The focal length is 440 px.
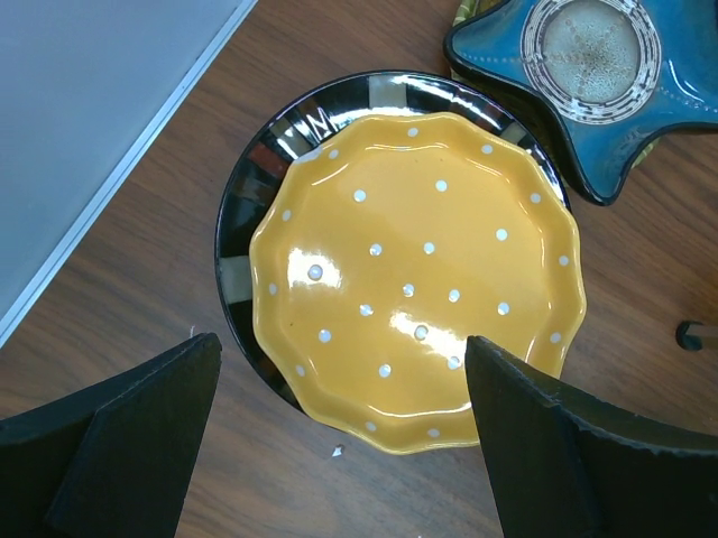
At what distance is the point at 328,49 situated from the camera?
1.027 feet

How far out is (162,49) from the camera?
0.29 metres

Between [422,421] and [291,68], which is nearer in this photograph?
[422,421]

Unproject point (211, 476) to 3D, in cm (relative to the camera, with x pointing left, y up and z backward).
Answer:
(10.4, -13.7, -29.2)

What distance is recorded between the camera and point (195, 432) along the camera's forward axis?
0.12 m

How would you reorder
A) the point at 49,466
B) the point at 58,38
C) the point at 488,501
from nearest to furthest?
the point at 49,466 → the point at 58,38 → the point at 488,501

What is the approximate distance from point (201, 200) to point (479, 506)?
295 mm

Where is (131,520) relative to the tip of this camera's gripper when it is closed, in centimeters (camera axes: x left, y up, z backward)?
(4.1, -2.8, 5.7)

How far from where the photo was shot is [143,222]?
0.29 m

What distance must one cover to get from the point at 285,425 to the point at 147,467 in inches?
8.35

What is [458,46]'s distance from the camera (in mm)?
264

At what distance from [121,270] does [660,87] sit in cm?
39.4

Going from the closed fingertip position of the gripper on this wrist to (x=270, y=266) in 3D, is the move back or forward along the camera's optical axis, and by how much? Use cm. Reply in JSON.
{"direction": "forward", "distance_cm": 9.6}

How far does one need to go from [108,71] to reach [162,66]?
0.130ft

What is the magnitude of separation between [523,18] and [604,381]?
0.892 ft

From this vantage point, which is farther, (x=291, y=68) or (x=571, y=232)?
(x=291, y=68)

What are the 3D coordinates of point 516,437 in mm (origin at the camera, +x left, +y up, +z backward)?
(-35, -38, -100)

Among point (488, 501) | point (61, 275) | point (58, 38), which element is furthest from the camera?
point (488, 501)

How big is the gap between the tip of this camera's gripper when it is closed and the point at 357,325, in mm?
106

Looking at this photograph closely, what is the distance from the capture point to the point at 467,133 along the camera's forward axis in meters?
0.26

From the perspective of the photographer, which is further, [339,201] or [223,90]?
[223,90]

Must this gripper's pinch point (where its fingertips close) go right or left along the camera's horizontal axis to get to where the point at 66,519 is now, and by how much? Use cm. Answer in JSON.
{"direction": "left", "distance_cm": 4.1}

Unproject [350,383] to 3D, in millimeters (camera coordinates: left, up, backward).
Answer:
(9, -64, -250)

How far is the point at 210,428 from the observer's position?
0.29 m

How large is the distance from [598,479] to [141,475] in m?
0.09

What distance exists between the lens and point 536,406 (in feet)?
0.29

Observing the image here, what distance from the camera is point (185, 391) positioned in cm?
11.8
